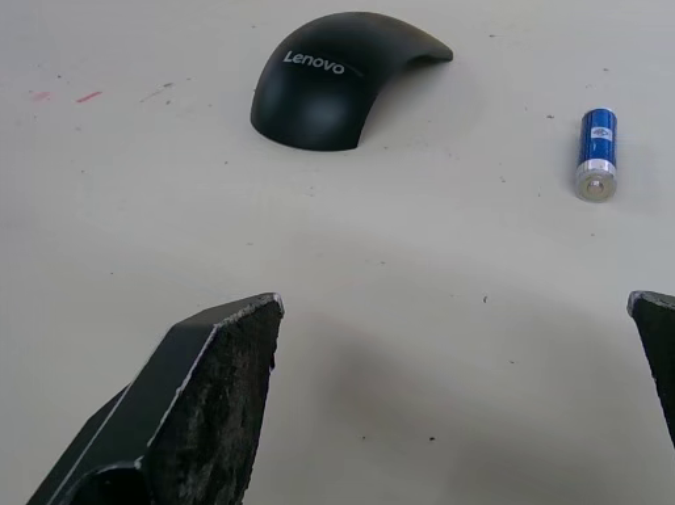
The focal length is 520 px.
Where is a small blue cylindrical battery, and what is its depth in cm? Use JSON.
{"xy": [598, 139], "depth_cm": 18.4}
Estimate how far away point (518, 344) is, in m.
0.127
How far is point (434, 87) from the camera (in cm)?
22.4
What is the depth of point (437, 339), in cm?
12.9
